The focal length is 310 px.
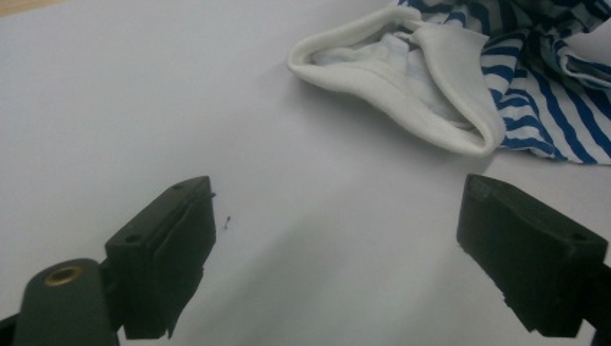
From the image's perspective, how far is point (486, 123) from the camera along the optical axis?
0.152 metres

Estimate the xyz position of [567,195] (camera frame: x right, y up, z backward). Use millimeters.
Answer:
(143, -13, -169)

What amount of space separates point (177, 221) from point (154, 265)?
1.3 centimetres

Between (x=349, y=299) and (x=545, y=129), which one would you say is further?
(x=545, y=129)

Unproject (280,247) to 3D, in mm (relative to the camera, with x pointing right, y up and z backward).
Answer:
(-11, -34, -143)

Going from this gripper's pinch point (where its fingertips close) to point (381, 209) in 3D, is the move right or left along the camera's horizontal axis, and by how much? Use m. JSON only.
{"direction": "right", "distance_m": 0.028}

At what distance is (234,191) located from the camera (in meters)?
0.157

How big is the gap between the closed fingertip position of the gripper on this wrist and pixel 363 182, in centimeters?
5.6

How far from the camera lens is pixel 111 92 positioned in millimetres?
190

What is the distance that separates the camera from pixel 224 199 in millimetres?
154

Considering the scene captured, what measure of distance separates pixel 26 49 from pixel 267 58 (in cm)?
16.0

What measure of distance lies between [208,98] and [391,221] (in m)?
0.129

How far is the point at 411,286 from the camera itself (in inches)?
5.38

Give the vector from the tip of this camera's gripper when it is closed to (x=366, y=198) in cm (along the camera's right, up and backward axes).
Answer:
(2.1, -0.7, -4.7)

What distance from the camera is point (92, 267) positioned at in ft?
0.204

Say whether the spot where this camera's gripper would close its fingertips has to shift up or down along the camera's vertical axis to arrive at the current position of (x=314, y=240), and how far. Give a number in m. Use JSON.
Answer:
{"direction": "down", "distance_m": 0.025}

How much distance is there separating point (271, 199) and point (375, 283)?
6.2cm

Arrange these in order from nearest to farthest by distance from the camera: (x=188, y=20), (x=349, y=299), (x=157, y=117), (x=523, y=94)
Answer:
(x=349, y=299) → (x=157, y=117) → (x=523, y=94) → (x=188, y=20)

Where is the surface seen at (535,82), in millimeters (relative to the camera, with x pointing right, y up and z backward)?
(159, 62, -214)

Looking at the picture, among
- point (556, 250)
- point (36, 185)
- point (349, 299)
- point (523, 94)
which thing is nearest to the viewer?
point (556, 250)

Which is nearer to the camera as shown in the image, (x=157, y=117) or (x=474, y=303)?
(x=474, y=303)

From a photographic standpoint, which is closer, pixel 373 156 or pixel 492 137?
pixel 492 137

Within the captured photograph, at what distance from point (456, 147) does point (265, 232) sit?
0.340ft

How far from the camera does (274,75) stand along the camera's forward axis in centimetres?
20.7

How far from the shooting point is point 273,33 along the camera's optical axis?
0.767 ft

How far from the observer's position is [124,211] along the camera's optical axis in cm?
14.7

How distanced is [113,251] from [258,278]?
81 millimetres
